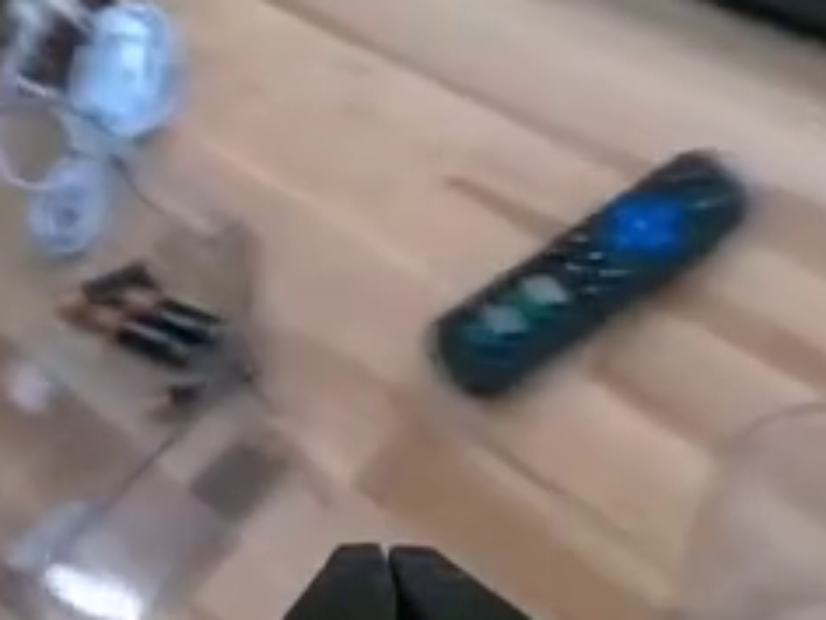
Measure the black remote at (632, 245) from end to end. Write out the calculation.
Real span ≈ 13.9 cm
Endpoints: (445, 373), (734, 176)
Span in the image = √((734 - 445)² + (373 - 176)²) = 350 px
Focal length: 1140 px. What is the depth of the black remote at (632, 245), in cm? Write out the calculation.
Depth = focal length × real span / span in the image = 1140 × 13.9 / 350 = 45.3 cm
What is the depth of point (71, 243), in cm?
55.9
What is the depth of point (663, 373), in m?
0.44
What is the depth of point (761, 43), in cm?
50.0
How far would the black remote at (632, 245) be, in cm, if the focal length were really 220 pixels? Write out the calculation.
Depth = focal length × real span / span in the image = 220 × 13.9 / 350 = 8.7 cm
